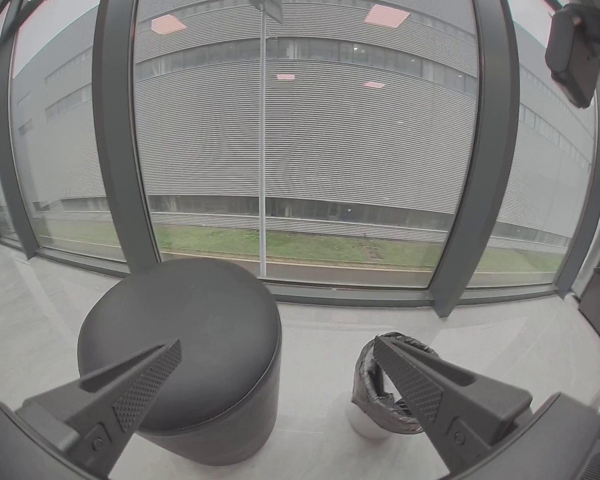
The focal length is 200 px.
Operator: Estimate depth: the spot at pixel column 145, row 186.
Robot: It's 738 millimetres away.
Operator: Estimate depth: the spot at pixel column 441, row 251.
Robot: It's 880 millimetres away.
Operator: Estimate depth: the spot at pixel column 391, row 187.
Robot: It's 760 millimetres away.
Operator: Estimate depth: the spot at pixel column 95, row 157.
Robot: It's 648 millimetres away.
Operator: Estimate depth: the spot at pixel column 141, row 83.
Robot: It's 535 millimetres away.
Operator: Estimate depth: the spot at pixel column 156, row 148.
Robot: It's 667 millimetres away.
